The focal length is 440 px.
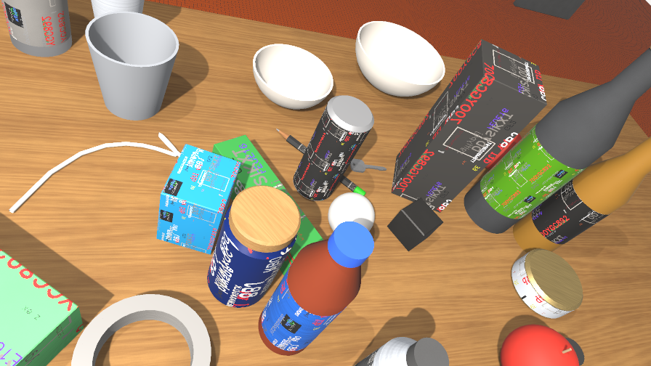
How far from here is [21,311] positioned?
319 mm

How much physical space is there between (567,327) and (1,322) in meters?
0.599

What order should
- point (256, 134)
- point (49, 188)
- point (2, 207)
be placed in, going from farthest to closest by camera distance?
1. point (256, 134)
2. point (49, 188)
3. point (2, 207)

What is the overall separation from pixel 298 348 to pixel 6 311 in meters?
0.232

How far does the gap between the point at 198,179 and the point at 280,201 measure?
92 millimetres

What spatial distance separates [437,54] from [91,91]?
1.734 feet

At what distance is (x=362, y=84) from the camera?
2.353 feet

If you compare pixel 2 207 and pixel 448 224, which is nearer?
pixel 2 207

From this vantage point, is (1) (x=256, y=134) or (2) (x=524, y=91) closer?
(2) (x=524, y=91)

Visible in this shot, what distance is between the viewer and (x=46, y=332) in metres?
0.316

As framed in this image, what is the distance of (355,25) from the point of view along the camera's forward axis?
87.39 inches

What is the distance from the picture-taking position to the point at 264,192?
360mm

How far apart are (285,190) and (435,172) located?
195 mm

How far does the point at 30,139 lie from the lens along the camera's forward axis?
459 millimetres

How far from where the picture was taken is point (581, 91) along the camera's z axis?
0.987 meters

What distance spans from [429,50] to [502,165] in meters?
0.282

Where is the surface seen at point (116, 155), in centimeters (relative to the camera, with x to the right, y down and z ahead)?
(-23.1, -3.1, 48.3)

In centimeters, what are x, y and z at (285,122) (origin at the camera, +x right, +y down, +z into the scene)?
(-5.5, -8.4, 60.4)

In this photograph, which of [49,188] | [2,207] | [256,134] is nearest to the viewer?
[2,207]

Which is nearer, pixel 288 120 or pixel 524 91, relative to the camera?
pixel 524 91

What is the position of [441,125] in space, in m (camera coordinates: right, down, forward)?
(0.133, -0.065, 0.500)

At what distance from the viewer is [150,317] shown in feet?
1.279

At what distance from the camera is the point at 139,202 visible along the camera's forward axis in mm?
458
